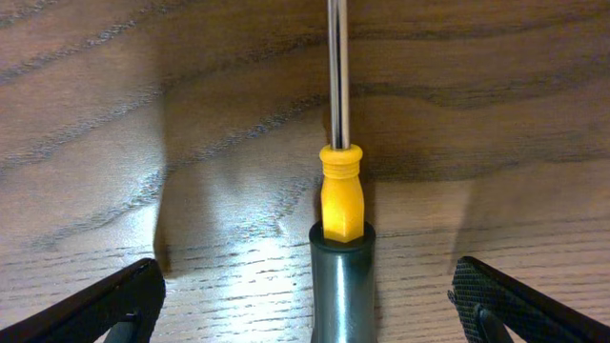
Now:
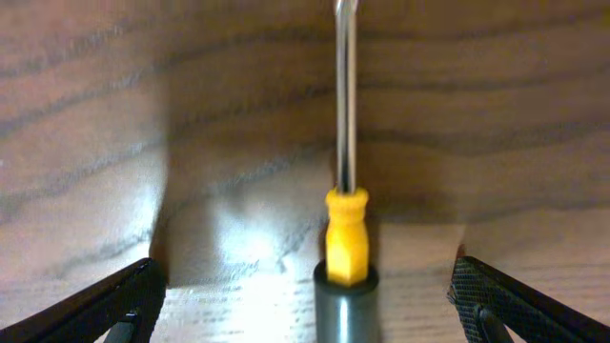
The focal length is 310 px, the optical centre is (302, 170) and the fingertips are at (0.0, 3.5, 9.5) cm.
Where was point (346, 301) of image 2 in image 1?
[342, 259]
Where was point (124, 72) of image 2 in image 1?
[101, 27]
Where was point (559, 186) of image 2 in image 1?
[557, 137]
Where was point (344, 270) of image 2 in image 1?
[340, 229]
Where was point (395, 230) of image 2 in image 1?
[391, 187]
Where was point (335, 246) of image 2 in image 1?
[331, 204]
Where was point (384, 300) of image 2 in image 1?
[381, 260]
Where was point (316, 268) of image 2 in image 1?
[312, 229]
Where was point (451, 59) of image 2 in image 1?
[446, 4]
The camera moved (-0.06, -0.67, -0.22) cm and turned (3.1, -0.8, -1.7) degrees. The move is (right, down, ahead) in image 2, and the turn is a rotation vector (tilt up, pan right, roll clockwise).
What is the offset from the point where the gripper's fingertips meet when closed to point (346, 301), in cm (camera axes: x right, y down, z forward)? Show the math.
Match in image 1: (342, 259)
Lens distortion: small
Without the rotation = (342, 259) rotated by (-3.1, 0.8, 1.7) degrees = (344, 279)
Disparity in y = 279 - 301 = -22 px
Pixels from centre = 279 - 170 = 109 px
Depth = (focal length * move down - pixels from centre * move ahead) / disparity = (310 * (-0.67) - 109 * (-0.22)) / (-22) = (-207.7 - (-23.98)) / (-22) = -183.72 / (-22) = 8.4 cm
Right of the camera = (x - centre x) * depth / focal length = (346 - 302) * 8.4 / 310 = 1.2 cm
Down from the camera = (y - centre y) * depth / focal length = (301 - 170) * 8.4 / 310 = 3.5 cm
Offset = (right, down, depth) - fingertips = (1.2, 3.5, 8.4) - (0.0, 3.5, 9.5) = (1.2, 0.0, -1.1) cm
Between the fingers? yes
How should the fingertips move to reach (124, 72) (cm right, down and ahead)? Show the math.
Match in image 1: (101, 27)
Lens distortion: small
Without the rotation = (101, 27) rotated by (-3.1, 0.8, 1.7) degrees = (116, 42)
Disparity in y = 42 - 72 = -30 px
Pixels from centre = 42 - 170 = -128 px
Depth = (focal length * move down - pixels from centre * move ahead) / disparity = (310 * (-0.67) - (-128) * (-0.22)) / (-30) = (-207.7 - 28.16) / (-30) = -235.86 / (-30) = 7.9 cm
Right of the camera = (x - centre x) * depth / focal length = (124 - 302) * 7.9 / 310 = -4.5 cm
Down from the camera = (y - centre y) * depth / focal length = (72 - 170) * 7.9 / 310 = -2.5 cm
Offset = (right, down, depth) - fingertips = (-4.5, -2.5, 7.9) - (0.0, 3.5, 9.5) = (-4.5, -6.0, -1.6) cm
Between the fingers? no
